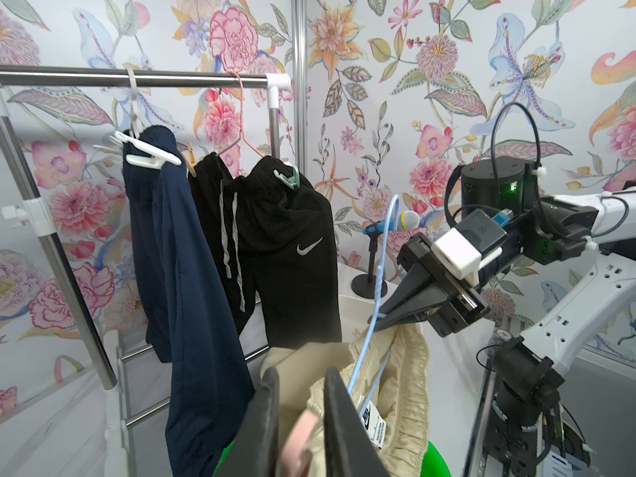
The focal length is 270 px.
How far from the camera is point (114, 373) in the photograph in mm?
488

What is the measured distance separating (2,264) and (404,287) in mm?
707

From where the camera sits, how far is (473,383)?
0.599 m

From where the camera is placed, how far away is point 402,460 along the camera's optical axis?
11.21 inches

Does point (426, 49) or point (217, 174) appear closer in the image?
point (217, 174)

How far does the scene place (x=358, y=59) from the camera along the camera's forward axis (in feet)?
2.664

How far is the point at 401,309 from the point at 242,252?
1.219 feet

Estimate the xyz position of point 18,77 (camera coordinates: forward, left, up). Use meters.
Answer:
(0.305, 0.372, 0.186)

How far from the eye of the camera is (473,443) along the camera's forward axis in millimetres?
498

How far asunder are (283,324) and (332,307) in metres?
0.185

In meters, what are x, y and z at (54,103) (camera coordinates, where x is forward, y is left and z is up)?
(0.473, 0.502, 0.240)

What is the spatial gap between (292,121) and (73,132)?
0.648 meters

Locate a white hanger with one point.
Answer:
(132, 94)

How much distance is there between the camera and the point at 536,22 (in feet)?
1.895

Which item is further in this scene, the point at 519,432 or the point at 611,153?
the point at 611,153

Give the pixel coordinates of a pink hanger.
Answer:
(241,123)

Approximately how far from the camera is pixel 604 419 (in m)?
0.542

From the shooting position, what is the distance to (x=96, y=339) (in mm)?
441

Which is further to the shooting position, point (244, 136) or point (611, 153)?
point (244, 136)
